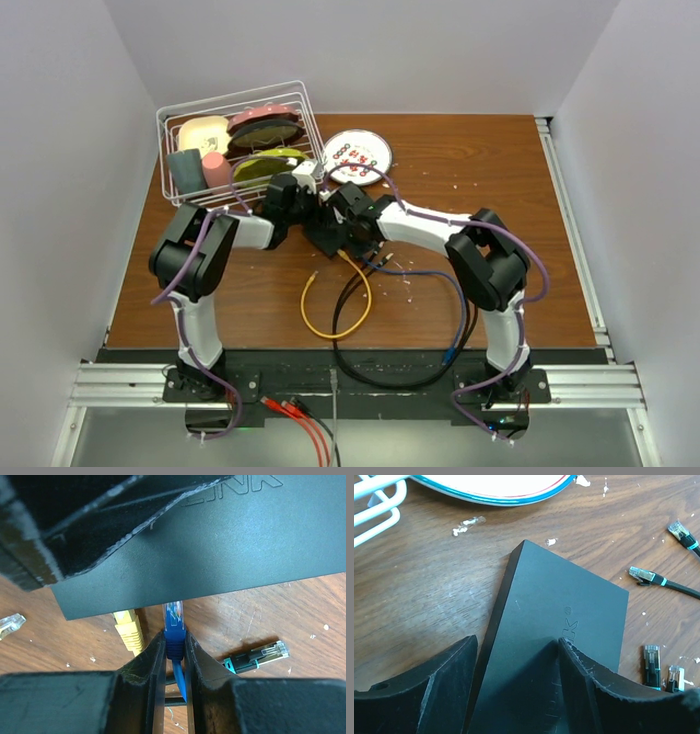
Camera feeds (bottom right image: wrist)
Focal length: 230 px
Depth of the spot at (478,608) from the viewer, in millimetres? about 158 millimetres
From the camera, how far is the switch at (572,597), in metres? about 0.162 metres
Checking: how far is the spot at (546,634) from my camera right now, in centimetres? about 14.8 centimetres
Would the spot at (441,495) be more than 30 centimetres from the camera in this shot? no
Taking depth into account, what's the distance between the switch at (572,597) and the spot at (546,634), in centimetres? about 3.4 centimetres
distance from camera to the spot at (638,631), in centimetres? about 22.0 centimetres
